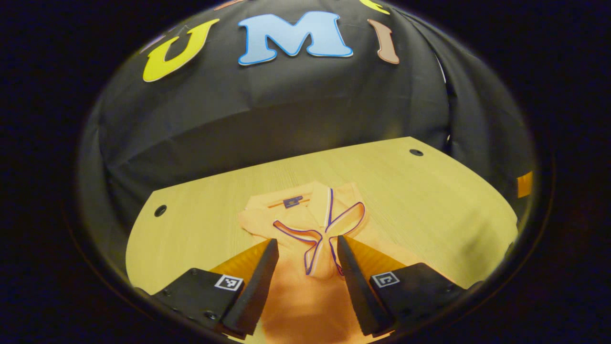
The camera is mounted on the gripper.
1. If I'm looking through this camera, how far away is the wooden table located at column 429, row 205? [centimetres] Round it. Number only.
23
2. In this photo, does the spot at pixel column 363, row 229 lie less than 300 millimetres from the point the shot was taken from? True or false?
true
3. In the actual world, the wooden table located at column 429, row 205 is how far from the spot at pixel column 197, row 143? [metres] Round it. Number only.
0.69
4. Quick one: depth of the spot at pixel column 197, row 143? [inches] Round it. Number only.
17
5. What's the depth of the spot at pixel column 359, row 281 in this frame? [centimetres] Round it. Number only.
7
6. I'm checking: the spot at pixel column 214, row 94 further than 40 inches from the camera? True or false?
false
